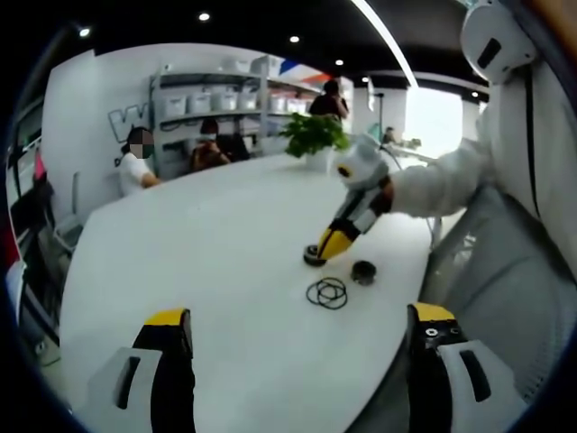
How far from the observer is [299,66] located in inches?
115.21

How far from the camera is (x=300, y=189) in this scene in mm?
675

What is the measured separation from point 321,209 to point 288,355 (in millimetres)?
396

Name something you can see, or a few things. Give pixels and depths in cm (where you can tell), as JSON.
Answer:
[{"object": "potted plant", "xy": [313, 135], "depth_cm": 83.4}, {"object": "rings", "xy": [327, 293]}]

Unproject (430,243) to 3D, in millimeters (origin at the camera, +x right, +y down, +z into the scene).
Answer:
(314, 52, 361)

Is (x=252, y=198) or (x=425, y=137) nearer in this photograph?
(x=252, y=198)

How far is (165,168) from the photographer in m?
1.767

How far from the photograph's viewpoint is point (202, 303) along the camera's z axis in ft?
0.776

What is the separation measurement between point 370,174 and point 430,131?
514.6 centimetres

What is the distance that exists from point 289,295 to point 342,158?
21.5cm

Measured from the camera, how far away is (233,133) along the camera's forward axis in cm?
261.8

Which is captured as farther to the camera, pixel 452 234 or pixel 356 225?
pixel 452 234

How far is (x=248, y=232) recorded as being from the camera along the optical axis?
416 mm

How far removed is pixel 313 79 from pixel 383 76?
6.948 ft

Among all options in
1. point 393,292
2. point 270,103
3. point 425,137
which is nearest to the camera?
point 393,292

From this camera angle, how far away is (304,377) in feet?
0.495

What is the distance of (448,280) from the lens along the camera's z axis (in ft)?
0.795

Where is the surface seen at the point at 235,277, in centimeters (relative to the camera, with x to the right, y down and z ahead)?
(-9.6, 9.1, 29.0)
